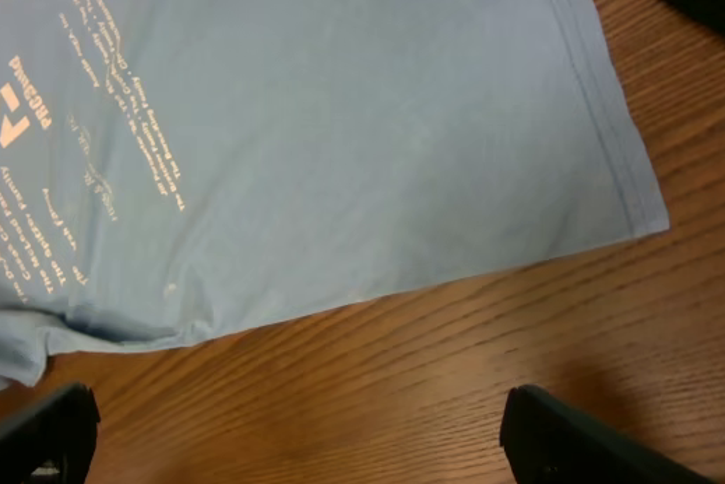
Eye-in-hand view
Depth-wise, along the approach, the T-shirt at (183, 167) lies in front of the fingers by 23.1 centimetres.
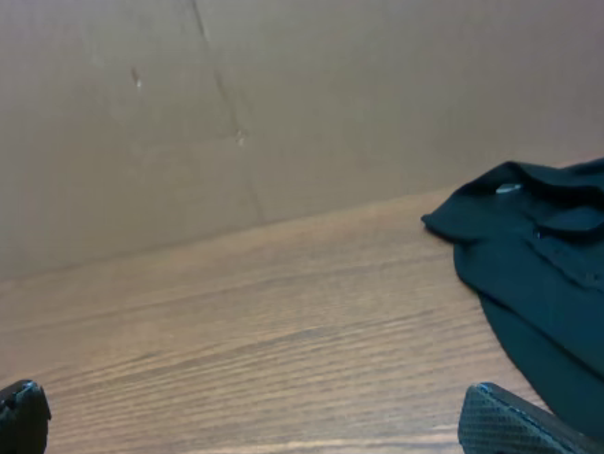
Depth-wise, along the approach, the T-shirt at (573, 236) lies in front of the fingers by 27.7 centimetres.
